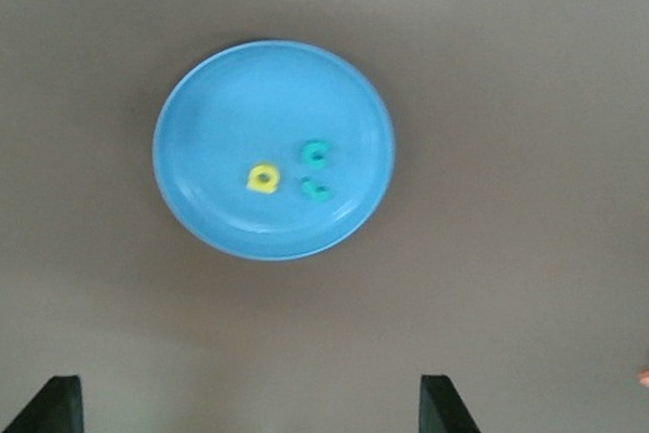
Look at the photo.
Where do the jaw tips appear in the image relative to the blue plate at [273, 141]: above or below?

below

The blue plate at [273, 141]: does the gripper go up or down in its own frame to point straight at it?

up

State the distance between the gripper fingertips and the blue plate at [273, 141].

approx. 34.3 centimetres

